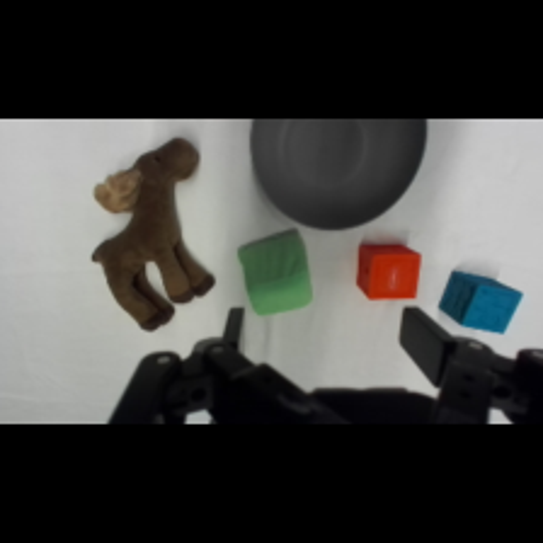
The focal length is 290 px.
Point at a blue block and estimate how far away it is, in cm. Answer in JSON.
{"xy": [481, 301], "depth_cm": 34.6}
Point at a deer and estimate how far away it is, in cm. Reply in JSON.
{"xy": [149, 233], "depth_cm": 32.8}
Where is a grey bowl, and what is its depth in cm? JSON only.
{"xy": [340, 170], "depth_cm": 34.6}
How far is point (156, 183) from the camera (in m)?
0.317
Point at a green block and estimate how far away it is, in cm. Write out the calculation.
Pixel: (277, 272)
Edges: (268, 238), (286, 311)
Apparent size = √((286 − 268)² + (311 − 238)²) = 75 px
Actual size ≈ 9.4 cm
Depth = focal length × actual size / apparent size = 290 × 9.4 / 75 = 36.3 cm
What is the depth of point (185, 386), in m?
0.098
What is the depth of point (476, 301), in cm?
34.7
